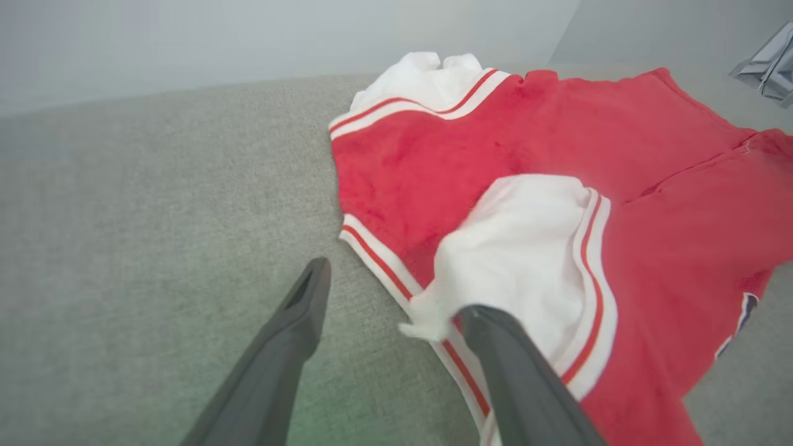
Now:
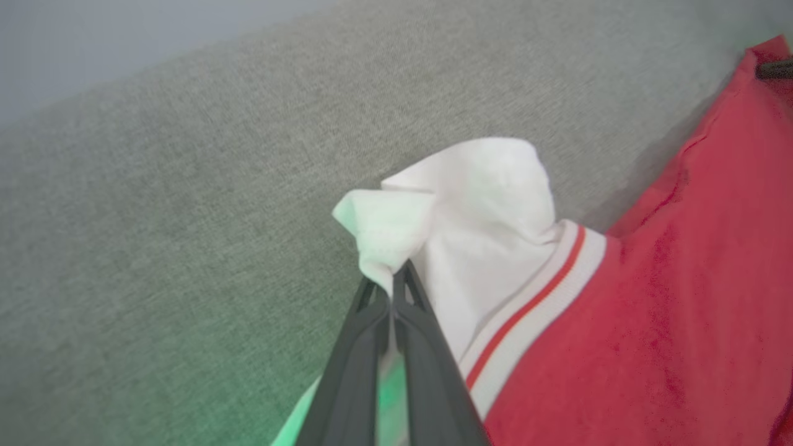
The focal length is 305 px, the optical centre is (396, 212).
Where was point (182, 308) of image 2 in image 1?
[318, 118]
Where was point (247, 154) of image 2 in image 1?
[354, 78]
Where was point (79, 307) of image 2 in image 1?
[271, 113]
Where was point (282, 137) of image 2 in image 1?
[371, 74]
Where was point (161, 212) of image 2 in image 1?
[312, 92]
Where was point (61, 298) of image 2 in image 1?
[262, 110]
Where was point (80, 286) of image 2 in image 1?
[272, 107]
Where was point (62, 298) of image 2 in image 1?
[263, 110]
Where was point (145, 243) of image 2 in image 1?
[304, 99]
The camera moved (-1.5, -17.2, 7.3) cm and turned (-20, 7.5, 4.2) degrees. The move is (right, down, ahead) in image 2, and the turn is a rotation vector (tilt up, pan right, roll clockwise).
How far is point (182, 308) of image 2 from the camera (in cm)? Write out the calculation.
Match in image 1: (318, 118)
Lens distortion: small
Without the rotation = (318, 118) rotated by (20, -7.5, -4.2) degrees = (239, -18)
Disparity in y = -18 - 308 = -326 px
Pixels from centre = -18 - 212 = -230 px
Depth = (focal length * move down - pixels from centre * move ahead) / disparity = (305 * (-17.2) - (-230) * 7.3) / (-326) = (-5246 - (-1679)) / (-326) = -3567 / (-326) = 10.9 cm
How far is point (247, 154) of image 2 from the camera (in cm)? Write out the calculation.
Match in image 1: (354, 78)
Lens distortion: small
Without the rotation = (354, 78) rotated by (20, -7.5, -4.2) degrees = (277, -81)
Disparity in y = -81 - 154 = -235 px
Pixels from centre = -81 - 212 = -293 px
Depth = (focal length * move down - pixels from centre * move ahead) / disparity = (305 * (-17.2) - (-293) * 7.3) / (-235) = (-5246 - (-2138.9)) / (-235) = -3107.1 / (-235) = 13.2 cm
